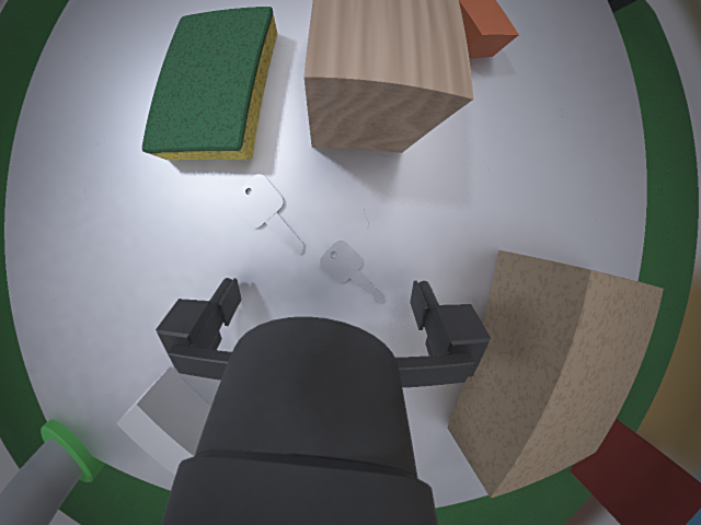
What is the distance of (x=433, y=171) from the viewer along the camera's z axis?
150 millimetres

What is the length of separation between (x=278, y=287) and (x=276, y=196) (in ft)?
0.165

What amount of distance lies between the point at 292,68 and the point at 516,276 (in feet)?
0.590

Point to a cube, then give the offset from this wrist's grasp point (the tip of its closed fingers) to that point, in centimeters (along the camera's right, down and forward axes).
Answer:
(485,27), offset (9.3, -15.3, -3.3)

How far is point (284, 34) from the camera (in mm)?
126

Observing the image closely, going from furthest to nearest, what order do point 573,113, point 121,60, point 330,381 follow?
point 573,113
point 121,60
point 330,381

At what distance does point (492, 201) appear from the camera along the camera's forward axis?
6.16 inches

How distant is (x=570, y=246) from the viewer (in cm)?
17.0

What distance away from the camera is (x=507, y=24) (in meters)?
0.105

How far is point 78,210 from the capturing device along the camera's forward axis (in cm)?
12.6

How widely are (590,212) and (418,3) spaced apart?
0.216 m

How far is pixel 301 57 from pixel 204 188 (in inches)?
3.83

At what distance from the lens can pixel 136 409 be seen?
0.344 ft

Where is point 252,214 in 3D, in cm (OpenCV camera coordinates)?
(-5.3, -2.6, 14.0)

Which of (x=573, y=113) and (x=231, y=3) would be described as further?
(x=573, y=113)

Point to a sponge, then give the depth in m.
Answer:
[211,85], 0.103 m

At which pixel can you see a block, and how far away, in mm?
(383,71), 65 mm

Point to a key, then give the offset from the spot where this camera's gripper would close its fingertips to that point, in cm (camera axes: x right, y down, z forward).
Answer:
(264, 209), offset (-3.2, -4.3, 0.2)

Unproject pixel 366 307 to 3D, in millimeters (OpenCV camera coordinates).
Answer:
(9, 26, 158)

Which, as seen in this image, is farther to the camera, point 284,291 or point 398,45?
point 284,291

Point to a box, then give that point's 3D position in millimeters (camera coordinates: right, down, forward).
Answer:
(550, 369), at (97, 52, 101)

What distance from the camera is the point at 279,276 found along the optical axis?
150mm
